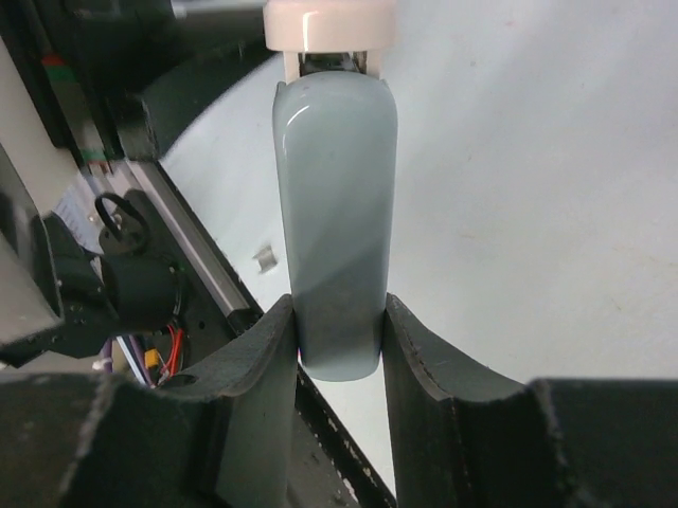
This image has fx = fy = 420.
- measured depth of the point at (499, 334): 0.228 m
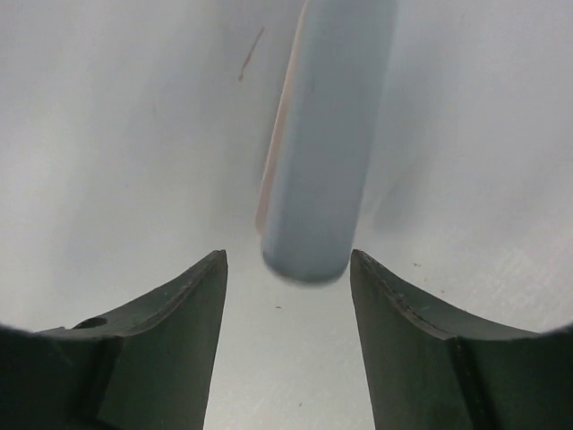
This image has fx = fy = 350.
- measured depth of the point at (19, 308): 0.242 m
